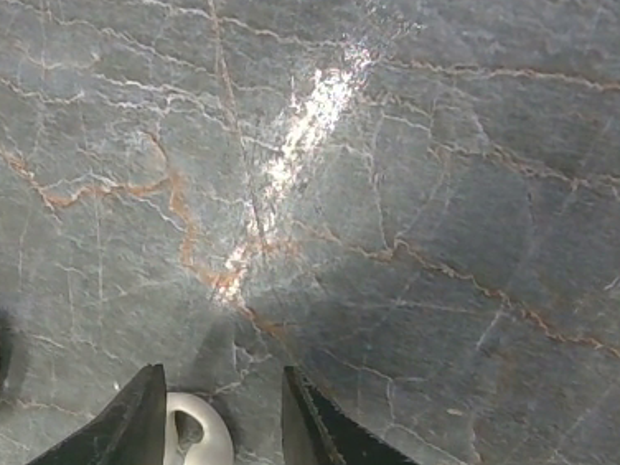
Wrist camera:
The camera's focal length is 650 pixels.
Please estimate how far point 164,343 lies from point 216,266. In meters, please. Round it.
Somewhere around 0.03 m.
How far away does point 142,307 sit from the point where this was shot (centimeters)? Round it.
16 cm, roughly.
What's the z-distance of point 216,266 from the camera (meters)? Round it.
The depth is 0.15 m.
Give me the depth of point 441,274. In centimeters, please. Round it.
It's 14 cm away.
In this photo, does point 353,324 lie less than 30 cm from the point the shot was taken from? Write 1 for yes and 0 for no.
1
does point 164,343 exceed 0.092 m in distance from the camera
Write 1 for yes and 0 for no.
1
